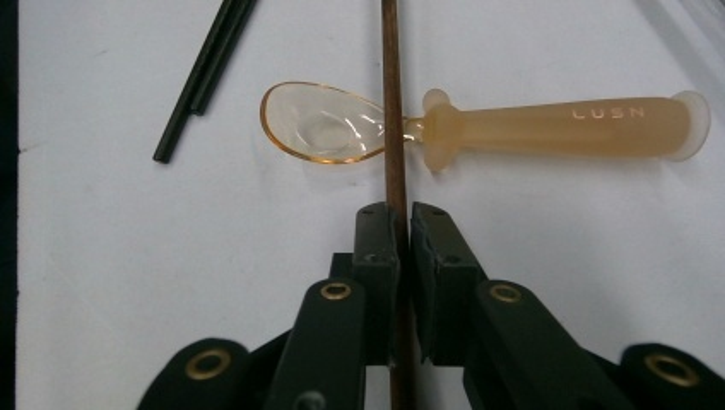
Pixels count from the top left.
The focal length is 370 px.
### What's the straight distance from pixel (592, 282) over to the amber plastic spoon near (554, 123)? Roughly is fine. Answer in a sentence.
It comes to 0.05 meters.

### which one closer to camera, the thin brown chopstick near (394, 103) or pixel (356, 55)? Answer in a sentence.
The thin brown chopstick near (394, 103) is nearer the lens.

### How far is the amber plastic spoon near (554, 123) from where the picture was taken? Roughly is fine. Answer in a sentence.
The depth is 0.11 meters.

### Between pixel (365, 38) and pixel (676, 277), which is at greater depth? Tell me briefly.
pixel (365, 38)

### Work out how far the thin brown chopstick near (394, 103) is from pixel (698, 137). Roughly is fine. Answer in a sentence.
They're about 0.09 meters apart.

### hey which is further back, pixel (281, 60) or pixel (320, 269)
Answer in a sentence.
That's pixel (281, 60).

